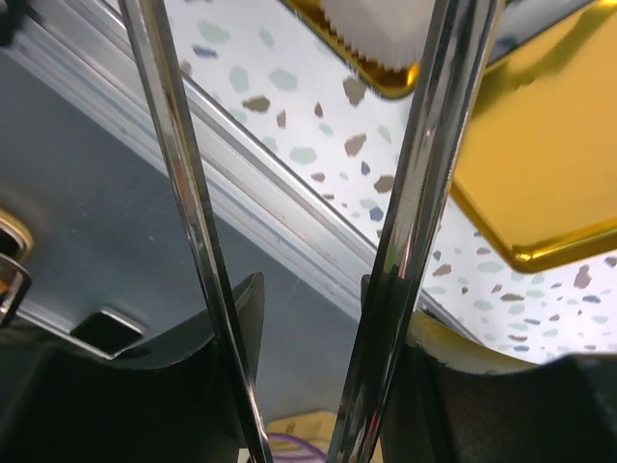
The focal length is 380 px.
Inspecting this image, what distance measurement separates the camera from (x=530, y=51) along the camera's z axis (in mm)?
206

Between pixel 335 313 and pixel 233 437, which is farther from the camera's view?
pixel 335 313

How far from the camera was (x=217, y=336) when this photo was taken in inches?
3.33

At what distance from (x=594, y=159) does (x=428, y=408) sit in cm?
25.7

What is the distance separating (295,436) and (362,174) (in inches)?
21.27

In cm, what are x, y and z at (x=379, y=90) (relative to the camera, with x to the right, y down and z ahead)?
(3.1, -7.3, 18.8)

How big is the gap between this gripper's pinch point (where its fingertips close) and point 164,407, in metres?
0.098

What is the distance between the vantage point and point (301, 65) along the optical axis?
0.781ft

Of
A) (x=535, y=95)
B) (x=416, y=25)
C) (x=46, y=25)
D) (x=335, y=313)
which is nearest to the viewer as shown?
(x=416, y=25)

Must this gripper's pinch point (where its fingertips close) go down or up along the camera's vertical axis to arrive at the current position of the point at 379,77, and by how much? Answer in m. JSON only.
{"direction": "up", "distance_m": 0.099}

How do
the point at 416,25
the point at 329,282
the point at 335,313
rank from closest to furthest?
the point at 416,25 → the point at 329,282 → the point at 335,313

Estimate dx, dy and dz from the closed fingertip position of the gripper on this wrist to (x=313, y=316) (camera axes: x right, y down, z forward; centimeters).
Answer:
(-0.1, 7.4, 29.0)

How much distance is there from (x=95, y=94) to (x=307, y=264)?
22.6 centimetres

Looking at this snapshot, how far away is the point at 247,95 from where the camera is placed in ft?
0.855

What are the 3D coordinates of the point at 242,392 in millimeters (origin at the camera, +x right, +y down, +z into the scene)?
(-19, 41, 100)

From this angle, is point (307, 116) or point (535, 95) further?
point (307, 116)

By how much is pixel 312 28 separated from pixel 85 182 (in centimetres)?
27.6

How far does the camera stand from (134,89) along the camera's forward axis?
10.68 inches

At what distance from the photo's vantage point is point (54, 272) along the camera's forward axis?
18.84 inches

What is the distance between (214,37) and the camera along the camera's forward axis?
236 mm

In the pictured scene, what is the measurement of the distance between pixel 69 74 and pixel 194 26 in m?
0.110

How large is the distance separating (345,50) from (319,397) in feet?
1.793

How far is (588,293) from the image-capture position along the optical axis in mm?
333

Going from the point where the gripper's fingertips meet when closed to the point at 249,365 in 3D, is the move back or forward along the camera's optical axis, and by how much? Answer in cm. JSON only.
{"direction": "back", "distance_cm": 3.8}

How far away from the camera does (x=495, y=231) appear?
29.9 cm

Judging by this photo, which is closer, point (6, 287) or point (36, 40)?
point (36, 40)

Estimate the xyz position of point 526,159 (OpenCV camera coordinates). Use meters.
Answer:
(0.142, -0.052, 0.254)
